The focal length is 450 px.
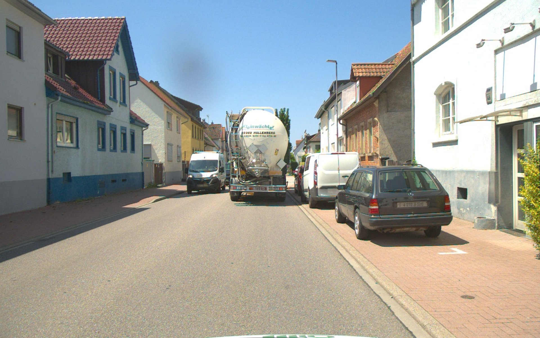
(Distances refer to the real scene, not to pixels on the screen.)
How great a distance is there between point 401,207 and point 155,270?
15.3 ft

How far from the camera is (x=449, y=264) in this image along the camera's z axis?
686cm

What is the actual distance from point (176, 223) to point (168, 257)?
5077 mm

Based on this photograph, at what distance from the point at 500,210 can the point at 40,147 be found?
1570 cm

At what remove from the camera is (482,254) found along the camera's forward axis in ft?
24.8

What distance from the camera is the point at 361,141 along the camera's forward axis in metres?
25.9

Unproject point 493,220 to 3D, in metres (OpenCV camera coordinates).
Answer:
(4.94, 1.17, 10.24)

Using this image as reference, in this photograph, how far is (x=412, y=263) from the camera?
7.10 metres

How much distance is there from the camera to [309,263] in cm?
741

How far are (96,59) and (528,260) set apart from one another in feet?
73.5

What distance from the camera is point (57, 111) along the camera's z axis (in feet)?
61.5

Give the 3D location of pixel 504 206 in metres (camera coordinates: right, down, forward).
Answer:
(5.17, 0.87, 10.21)

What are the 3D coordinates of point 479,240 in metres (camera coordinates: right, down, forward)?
(4.01, 1.38, 8.89)

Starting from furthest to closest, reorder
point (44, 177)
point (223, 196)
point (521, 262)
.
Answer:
point (223, 196)
point (44, 177)
point (521, 262)

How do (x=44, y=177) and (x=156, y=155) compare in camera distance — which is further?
(x=156, y=155)

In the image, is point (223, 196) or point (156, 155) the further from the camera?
point (156, 155)

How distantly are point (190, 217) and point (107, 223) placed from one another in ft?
7.84

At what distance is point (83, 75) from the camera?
24268 millimetres

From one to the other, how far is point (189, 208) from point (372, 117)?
1062cm

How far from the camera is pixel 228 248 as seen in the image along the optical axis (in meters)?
8.69

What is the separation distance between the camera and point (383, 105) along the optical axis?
21.2 meters

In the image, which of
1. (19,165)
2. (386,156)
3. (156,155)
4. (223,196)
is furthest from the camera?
(156,155)
